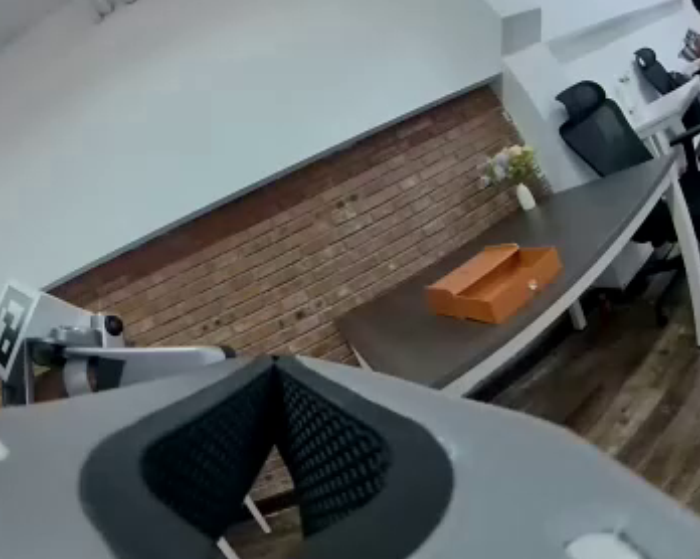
The camera sees the surface at [226, 244] at a depth of 4.0 feet.
In the depth comparison of the surface at [316, 423] and the surface at [544, 360], the closer one is the surface at [316, 423].
The surface at [361, 101] sits 3.9 feet from the camera.
The distance of the surface at [433, 71] from the surface at [23, 21] is about 8.0 feet.
In camera coordinates, the surface at [433, 71] has a depth of 4.1 feet.
